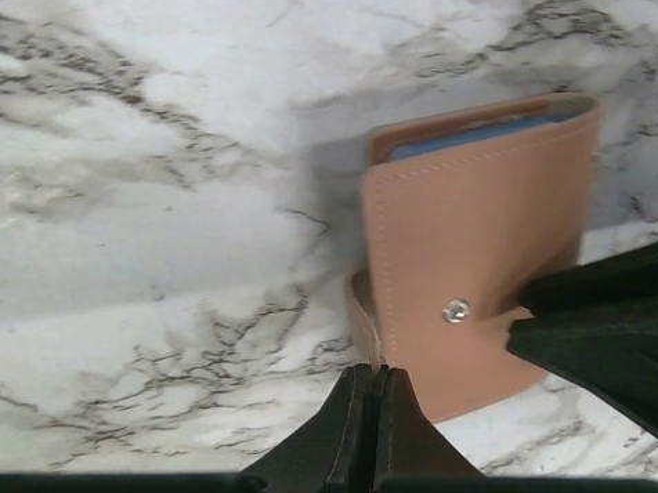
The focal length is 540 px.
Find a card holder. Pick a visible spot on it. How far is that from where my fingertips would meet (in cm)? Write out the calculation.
Where the fingertips would meet: at (378, 380), depth ≈ 14.9 cm
Card holder: at (470, 218), depth ≈ 15.2 cm
Forward = object depth − fingertip depth = 15.2 − 14.9 = 0.3 cm
Right of the fingertips ≈ 2.6 cm
Down from the fingertips ≈ -4.5 cm
Distance = √(forward² + right² + down²) = √(0.3² + 2.6² + (-4.5)²) = 5.2 cm
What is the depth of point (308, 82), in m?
0.141
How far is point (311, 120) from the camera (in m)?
0.147
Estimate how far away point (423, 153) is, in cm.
13.7
